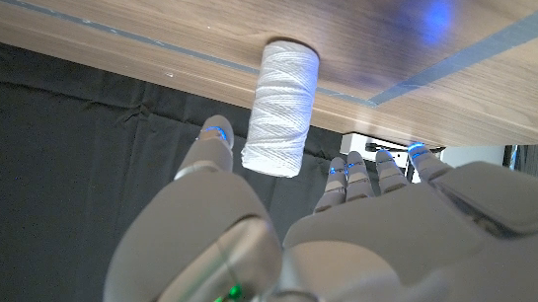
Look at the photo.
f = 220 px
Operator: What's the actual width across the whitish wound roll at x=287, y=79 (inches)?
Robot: Roughly 1.8 in.
